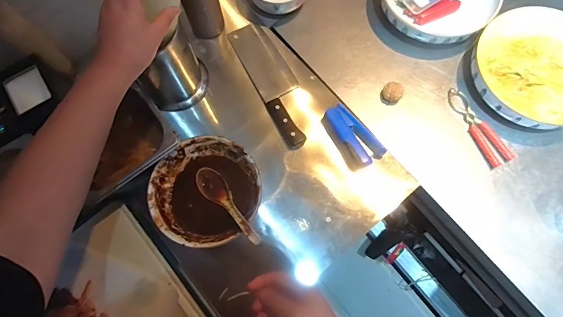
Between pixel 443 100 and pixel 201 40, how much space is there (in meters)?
0.483

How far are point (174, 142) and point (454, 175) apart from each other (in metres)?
0.497

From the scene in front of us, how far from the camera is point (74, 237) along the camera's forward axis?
589 millimetres

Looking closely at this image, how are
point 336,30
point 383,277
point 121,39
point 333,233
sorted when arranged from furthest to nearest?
1. point 383,277
2. point 336,30
3. point 333,233
4. point 121,39

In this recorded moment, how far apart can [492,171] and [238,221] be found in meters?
0.453

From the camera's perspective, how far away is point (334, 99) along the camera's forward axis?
68.1 cm

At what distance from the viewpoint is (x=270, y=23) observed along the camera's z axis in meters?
0.727

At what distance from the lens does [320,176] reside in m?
0.633

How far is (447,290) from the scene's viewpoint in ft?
3.674

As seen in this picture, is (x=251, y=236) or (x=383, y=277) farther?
(x=383, y=277)

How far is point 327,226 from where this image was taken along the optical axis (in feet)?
1.987

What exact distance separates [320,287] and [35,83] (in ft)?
3.700

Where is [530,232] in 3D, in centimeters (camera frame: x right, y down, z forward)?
(42.1, 12.6, 61.0)

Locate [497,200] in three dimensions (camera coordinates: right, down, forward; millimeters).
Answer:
(375, 73, 626)

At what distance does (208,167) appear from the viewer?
0.614 meters

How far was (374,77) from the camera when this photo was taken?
2.293ft

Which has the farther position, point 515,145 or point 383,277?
point 383,277

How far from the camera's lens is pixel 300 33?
0.727m

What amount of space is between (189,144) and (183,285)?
0.226 meters

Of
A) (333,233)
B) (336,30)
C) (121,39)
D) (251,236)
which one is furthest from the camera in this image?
(336,30)

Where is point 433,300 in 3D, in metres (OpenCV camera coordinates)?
(0.480, 0.450, 1.141)

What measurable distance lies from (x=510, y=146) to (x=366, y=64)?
298mm
